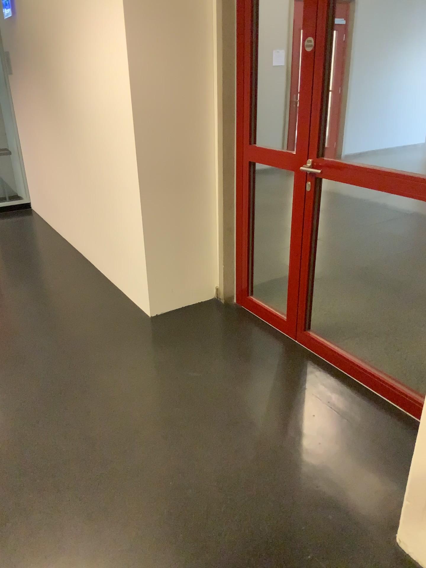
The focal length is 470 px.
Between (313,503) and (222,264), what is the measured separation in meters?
1.80

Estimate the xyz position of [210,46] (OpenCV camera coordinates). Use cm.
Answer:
(-1, -131, 267)

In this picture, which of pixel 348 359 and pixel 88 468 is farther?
pixel 348 359

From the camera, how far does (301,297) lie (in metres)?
2.72

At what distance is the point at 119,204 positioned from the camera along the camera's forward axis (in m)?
3.12

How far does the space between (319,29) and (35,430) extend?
2261 millimetres

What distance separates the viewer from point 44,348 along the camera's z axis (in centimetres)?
282

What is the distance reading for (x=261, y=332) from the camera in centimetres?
295

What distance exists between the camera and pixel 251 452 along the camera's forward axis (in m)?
2.03

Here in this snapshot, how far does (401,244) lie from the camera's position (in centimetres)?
430

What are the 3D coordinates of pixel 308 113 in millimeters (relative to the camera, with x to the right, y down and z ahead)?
(473, -809, 2312)

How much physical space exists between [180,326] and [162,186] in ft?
2.93

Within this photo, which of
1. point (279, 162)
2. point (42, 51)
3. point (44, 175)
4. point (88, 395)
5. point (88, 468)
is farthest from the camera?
point (44, 175)

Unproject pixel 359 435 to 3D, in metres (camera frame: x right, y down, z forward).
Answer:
(0.66, 0.70, 2.10)

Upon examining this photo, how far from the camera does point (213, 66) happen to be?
2707mm

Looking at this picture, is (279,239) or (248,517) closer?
(248,517)

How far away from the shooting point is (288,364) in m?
2.64

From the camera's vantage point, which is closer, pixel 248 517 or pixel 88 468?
pixel 248 517

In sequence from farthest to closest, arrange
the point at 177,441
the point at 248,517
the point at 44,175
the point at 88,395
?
the point at 44,175 → the point at 88,395 → the point at 177,441 → the point at 248,517

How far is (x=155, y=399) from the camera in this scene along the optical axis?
237 centimetres

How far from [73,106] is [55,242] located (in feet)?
5.22

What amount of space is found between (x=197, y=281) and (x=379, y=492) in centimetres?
184

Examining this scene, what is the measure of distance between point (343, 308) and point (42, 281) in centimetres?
232
